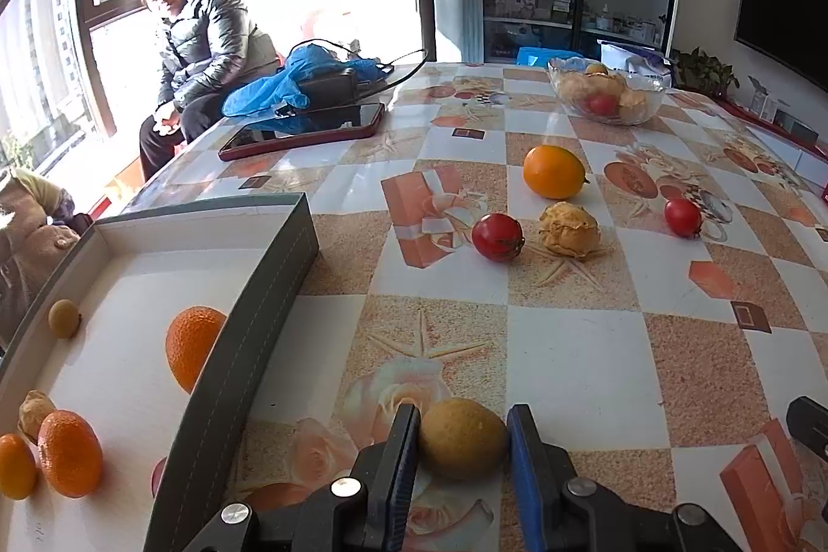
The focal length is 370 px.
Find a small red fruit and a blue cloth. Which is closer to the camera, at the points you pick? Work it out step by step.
Small red fruit: at (496, 234), depth ≈ 16.7 cm
Blue cloth: at (311, 60), depth ≈ 30.7 cm
Depths: 16.7 < 30.7
Answer: small red fruit
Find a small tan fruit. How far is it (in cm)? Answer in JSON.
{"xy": [462, 442], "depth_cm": 10.3}
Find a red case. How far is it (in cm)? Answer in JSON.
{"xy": [327, 136], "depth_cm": 27.7}
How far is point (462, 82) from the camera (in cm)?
38.6
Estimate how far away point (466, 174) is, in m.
0.23
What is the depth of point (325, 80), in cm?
31.2
